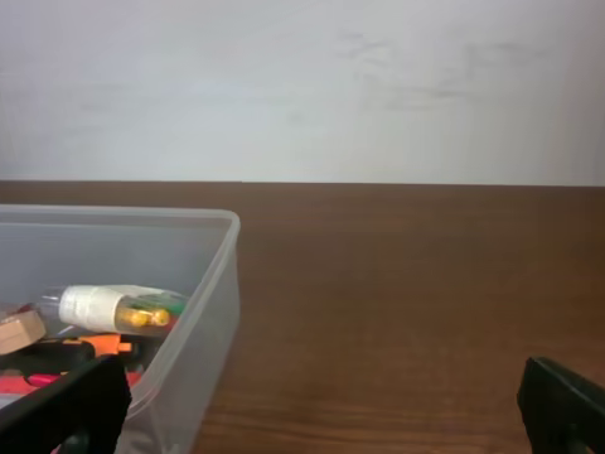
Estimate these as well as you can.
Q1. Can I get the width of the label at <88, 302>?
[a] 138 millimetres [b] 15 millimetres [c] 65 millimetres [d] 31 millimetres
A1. d

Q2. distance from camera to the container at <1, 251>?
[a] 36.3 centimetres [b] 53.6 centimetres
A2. a

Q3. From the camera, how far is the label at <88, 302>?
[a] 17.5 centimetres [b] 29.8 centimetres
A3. b

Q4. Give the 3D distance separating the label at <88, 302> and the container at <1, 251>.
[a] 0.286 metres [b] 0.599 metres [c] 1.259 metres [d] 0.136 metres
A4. d

